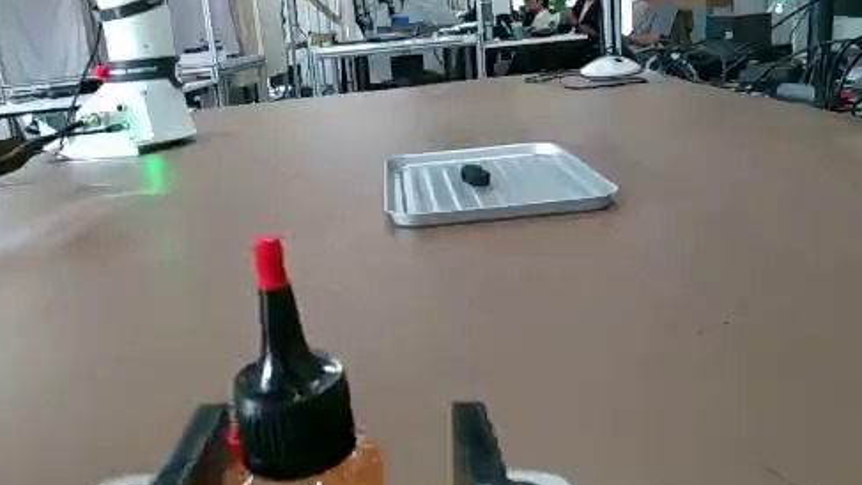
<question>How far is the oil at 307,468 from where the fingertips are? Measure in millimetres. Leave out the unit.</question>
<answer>35</answer>
